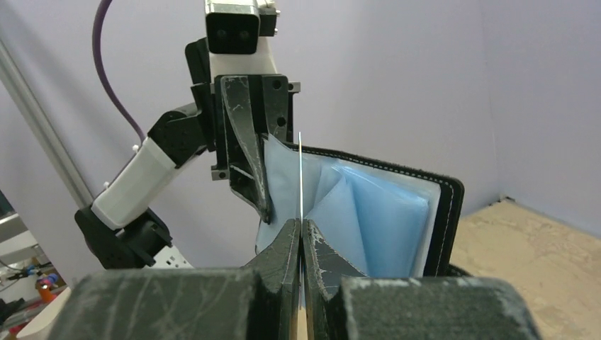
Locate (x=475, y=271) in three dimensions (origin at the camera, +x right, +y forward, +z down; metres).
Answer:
(0.376, 0.678, 0.217)

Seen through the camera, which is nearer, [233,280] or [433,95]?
[233,280]

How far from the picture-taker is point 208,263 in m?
0.798

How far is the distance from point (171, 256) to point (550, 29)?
863mm

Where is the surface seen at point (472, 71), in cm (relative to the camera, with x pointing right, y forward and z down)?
(44.2, 81.2, -27.3)

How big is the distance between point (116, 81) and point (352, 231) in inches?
27.14

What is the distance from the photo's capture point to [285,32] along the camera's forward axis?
0.690m

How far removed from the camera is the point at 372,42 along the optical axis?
736 mm

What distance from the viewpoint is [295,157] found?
0.190m

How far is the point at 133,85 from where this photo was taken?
654 mm

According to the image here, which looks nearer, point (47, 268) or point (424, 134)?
point (424, 134)

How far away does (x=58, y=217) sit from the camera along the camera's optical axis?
822 mm

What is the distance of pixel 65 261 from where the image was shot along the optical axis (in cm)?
86.2

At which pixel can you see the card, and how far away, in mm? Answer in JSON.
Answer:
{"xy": [300, 178], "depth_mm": 178}

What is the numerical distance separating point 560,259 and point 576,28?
0.461 metres

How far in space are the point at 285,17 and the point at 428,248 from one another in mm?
676

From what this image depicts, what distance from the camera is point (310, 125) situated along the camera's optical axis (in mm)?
758

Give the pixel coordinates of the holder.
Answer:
[383,213]

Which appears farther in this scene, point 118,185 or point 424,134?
point 424,134
